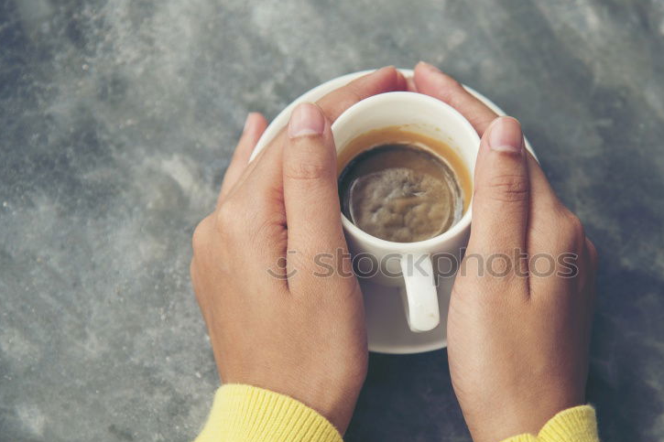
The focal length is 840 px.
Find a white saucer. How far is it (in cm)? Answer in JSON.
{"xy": [383, 296], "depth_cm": 41.0}
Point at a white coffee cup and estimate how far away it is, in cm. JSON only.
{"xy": [418, 253], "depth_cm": 35.6}
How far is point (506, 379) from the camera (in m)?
0.378
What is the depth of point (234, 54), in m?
0.465
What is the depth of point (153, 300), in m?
0.448
